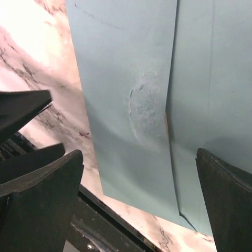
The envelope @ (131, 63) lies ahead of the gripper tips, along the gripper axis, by 52 mm.
